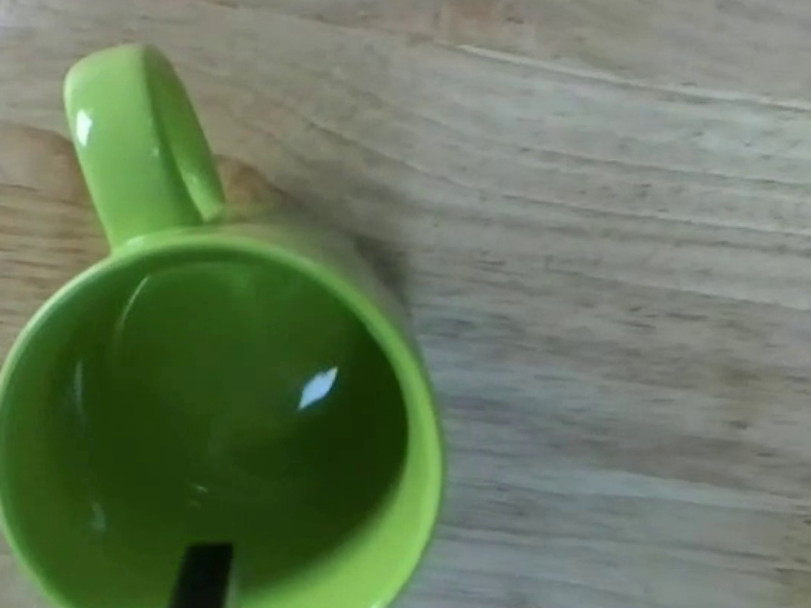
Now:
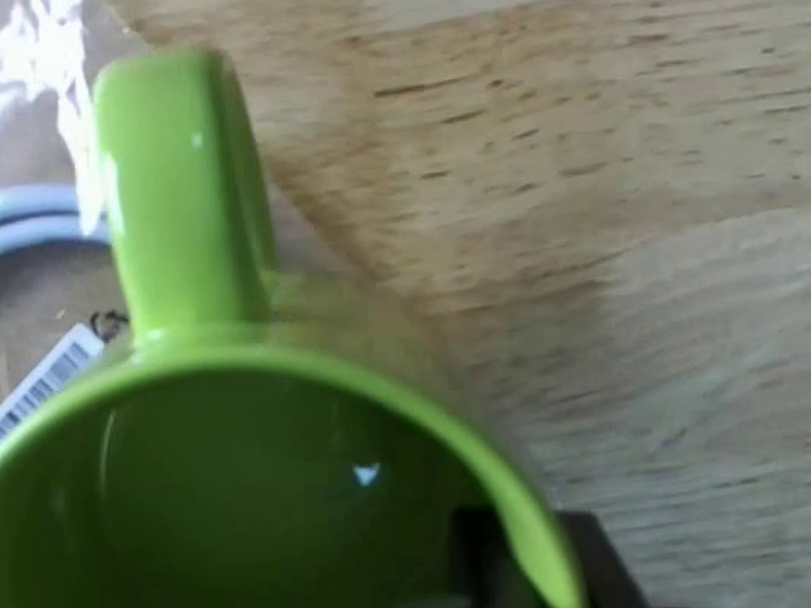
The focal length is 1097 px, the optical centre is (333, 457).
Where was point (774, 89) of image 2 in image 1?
out of view
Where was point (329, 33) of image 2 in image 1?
out of view
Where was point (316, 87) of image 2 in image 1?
out of view
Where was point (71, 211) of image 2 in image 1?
out of view
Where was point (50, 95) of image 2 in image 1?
out of view
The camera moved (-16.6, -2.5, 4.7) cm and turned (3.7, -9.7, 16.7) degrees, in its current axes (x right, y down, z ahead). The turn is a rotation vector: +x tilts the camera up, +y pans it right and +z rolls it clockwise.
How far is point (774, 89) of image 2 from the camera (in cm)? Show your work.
In image 1: out of view, so can't triangulate
Depth by eye ~ 23.2 cm
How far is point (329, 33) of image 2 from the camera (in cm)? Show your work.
In image 1: out of view, so can't triangulate
Depth by eye ~ 23.7 cm
